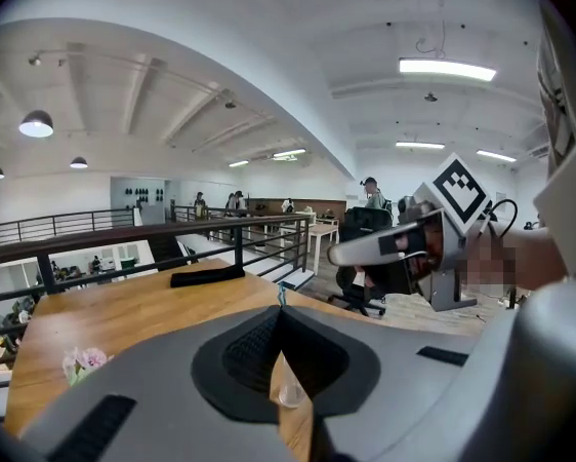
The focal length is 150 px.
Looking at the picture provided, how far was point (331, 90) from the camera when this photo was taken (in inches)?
91.28

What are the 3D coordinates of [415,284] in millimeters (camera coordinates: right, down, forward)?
(145, 61, 144)

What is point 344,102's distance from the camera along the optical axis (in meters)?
2.660

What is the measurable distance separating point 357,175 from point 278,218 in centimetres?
419.6

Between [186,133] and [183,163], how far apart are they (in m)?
1.598

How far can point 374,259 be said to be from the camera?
0.471 ft

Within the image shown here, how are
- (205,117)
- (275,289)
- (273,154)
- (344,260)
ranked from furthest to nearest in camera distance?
1. (273,154)
2. (205,117)
3. (275,289)
4. (344,260)

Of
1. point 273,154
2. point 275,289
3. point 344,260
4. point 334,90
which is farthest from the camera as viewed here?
point 273,154

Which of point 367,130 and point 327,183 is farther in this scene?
point 327,183

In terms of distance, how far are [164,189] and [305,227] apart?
21.802 feet

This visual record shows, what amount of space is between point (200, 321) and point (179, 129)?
5.865 meters

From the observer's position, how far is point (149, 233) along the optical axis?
666 millimetres

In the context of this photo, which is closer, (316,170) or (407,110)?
(407,110)

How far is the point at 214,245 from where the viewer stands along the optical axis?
3778mm

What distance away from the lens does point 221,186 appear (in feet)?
20.404

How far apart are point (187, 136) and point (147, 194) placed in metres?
2.978

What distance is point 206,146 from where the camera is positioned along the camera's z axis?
4911 mm

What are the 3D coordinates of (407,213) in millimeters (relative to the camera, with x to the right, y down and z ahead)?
(146, -22, 163)

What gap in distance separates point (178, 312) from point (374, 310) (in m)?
1.965

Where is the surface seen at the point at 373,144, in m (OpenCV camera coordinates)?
(2.694, -2.698, 4.144)

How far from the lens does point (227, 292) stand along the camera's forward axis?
1.961 ft

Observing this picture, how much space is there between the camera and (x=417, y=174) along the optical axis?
3781mm

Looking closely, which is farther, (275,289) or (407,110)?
(407,110)
